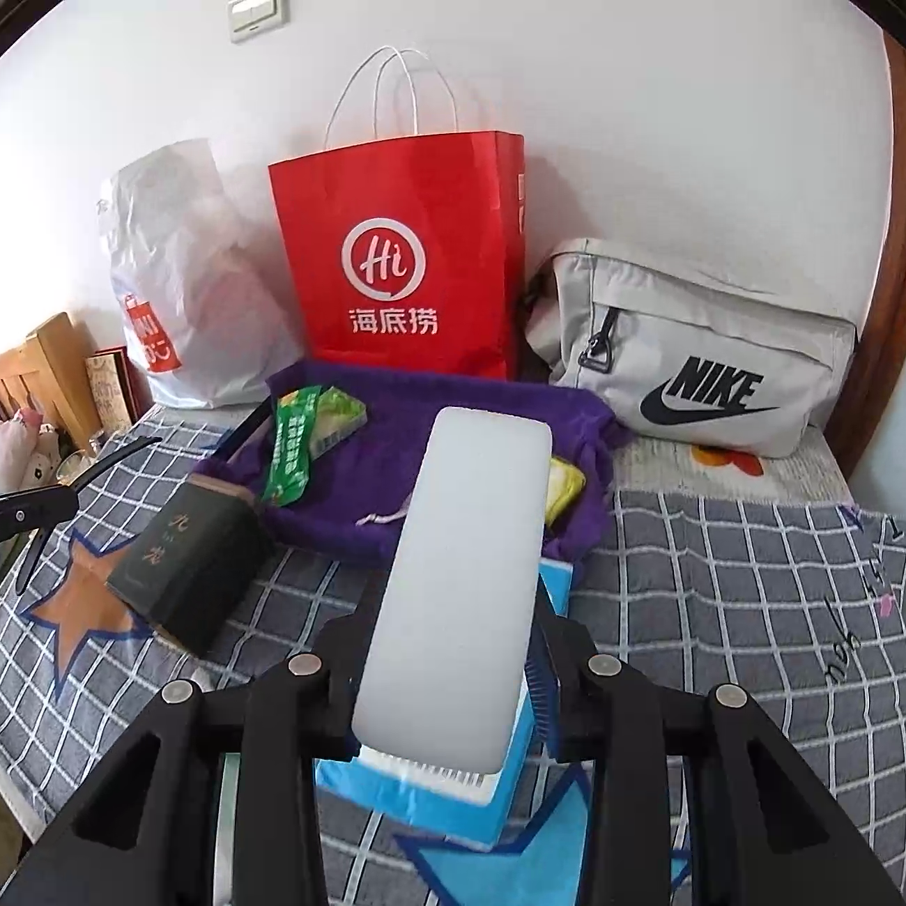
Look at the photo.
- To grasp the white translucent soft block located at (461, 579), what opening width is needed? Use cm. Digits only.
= 3.0
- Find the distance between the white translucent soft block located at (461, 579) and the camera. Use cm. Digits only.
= 8.4
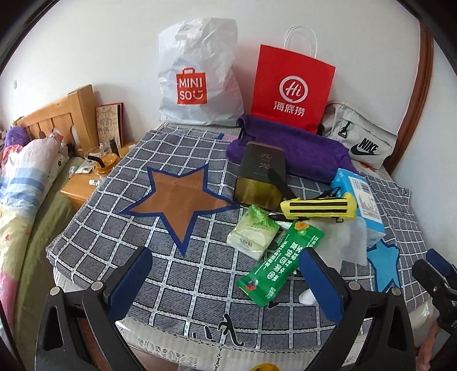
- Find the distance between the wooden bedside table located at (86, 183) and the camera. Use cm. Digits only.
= 52.0
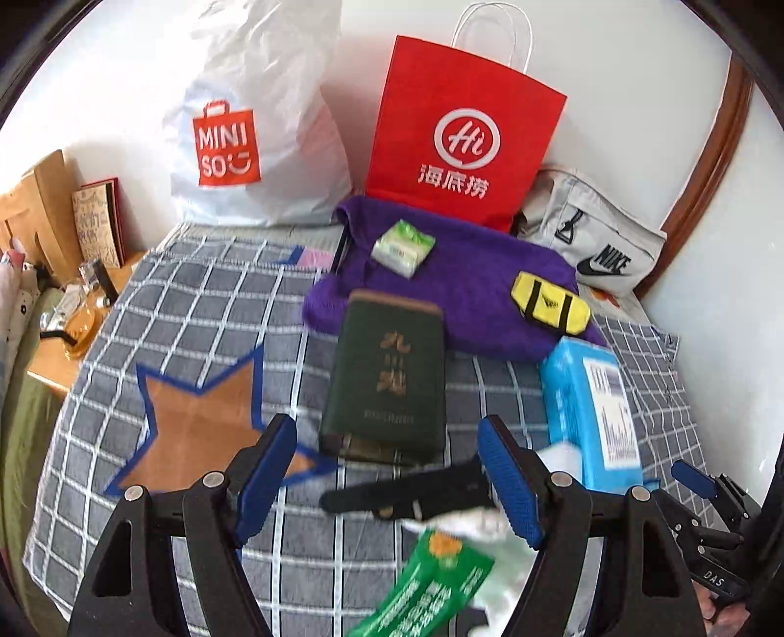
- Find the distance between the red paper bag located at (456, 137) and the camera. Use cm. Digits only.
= 30.7
